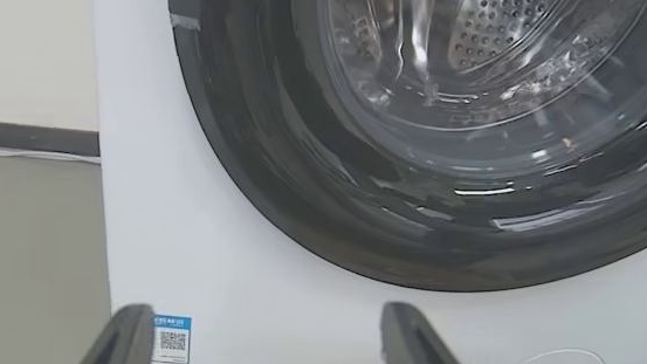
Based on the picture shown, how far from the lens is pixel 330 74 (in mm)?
463

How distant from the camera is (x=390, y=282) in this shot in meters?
0.53

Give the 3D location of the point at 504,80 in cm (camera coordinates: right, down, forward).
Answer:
(15.0, -8.2, 50.7)

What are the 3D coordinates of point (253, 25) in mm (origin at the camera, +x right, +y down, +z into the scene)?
(-48, -106, 415)

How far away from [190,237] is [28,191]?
1.821 feet

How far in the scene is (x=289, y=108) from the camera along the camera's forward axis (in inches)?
17.77

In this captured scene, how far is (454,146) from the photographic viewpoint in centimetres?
51.2

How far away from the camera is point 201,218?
0.51 m

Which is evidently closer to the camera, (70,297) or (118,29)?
(118,29)

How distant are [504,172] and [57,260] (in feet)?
2.03

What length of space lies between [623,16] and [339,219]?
0.882 ft

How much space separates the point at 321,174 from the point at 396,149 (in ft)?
0.22

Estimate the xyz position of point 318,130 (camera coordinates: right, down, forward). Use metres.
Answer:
(-0.003, -0.039, 0.467)

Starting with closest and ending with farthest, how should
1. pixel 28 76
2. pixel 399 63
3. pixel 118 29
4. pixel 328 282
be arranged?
pixel 118 29
pixel 399 63
pixel 328 282
pixel 28 76

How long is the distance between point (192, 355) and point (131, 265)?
0.431 ft

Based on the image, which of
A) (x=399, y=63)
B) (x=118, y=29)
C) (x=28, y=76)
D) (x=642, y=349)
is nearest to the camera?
(x=118, y=29)

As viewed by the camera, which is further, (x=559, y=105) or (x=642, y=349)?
(x=642, y=349)

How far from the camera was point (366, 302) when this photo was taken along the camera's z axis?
0.56m

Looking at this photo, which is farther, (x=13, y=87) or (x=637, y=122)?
(x=13, y=87)

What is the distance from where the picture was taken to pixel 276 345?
0.59 meters

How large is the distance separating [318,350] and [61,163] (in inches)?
26.04

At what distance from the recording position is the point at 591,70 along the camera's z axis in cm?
50.5

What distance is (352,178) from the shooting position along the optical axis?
1.596 ft
